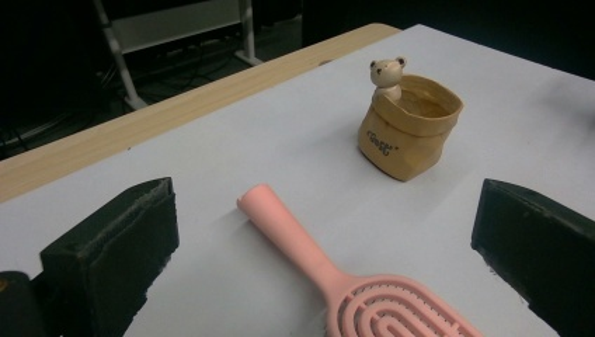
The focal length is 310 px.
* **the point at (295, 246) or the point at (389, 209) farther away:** point at (389, 209)
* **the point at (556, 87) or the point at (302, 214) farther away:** point at (556, 87)
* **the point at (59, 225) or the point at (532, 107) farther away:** point at (532, 107)
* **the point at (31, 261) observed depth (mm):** 230
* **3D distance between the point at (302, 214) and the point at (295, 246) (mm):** 57
